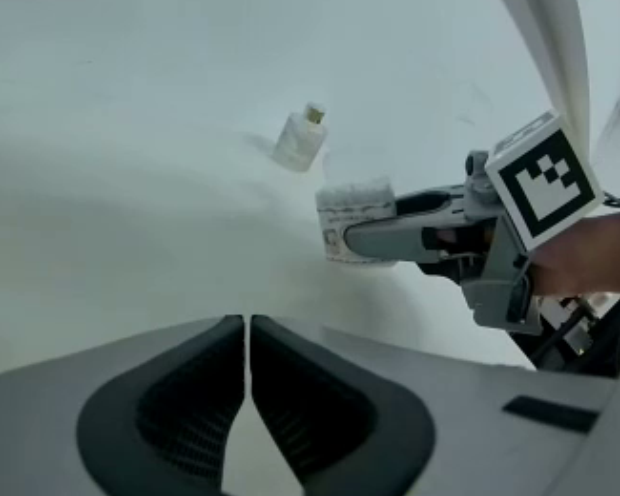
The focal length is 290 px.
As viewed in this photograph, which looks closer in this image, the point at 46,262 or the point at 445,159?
the point at 46,262

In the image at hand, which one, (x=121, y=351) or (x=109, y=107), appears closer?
(x=121, y=351)

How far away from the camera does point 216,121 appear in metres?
0.445

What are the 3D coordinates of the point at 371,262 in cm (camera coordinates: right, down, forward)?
(5.5, 1.3, 26.8)

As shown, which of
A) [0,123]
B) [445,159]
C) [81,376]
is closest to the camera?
[81,376]

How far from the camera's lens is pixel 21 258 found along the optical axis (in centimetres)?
14.1

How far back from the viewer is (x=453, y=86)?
0.755 m

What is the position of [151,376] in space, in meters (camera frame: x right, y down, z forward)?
(-0.037, 0.034, 0.065)

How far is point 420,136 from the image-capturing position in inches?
33.02

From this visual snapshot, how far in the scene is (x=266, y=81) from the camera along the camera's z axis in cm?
45.0

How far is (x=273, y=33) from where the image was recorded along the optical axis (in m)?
0.390

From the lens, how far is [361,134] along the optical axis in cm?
69.0

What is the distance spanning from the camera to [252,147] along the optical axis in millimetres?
438

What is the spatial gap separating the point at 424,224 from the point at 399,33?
537 millimetres

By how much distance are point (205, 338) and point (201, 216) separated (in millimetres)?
208

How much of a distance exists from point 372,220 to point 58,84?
0.460 metres

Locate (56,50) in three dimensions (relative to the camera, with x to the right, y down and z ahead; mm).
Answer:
(-342, -257, 232)

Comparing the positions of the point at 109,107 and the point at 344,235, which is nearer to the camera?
the point at 344,235

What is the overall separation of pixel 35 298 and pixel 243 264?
0.167 m

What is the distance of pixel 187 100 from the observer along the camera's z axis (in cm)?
40.1

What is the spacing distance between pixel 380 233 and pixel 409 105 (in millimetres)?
621

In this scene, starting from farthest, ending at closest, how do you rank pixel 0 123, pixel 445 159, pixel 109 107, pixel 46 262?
pixel 445 159 > pixel 109 107 > pixel 0 123 > pixel 46 262

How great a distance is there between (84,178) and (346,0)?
522 mm
